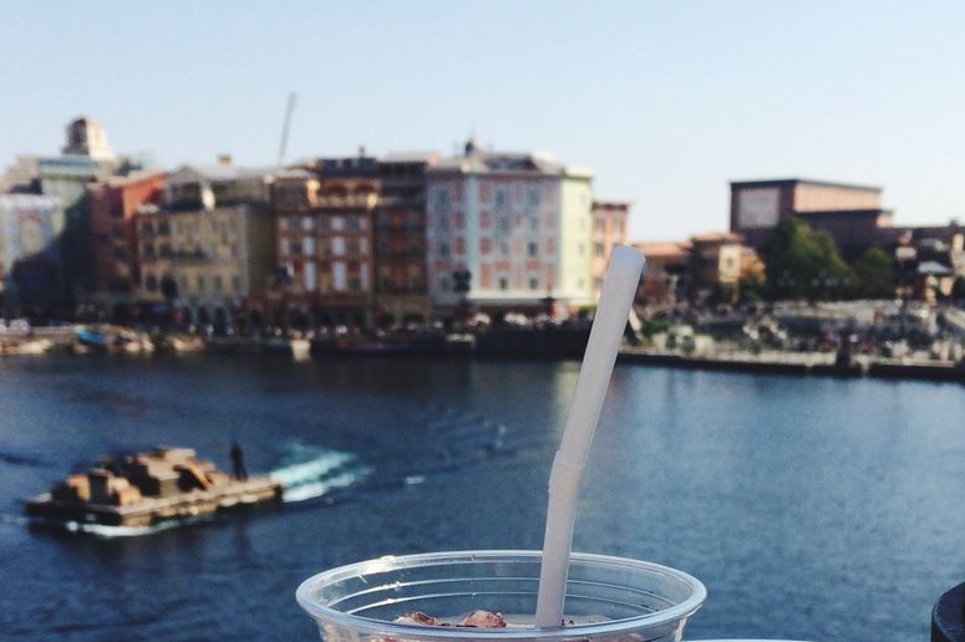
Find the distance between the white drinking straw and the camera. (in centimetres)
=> 38.0 centimetres
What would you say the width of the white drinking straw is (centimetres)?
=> 0.6 centimetres
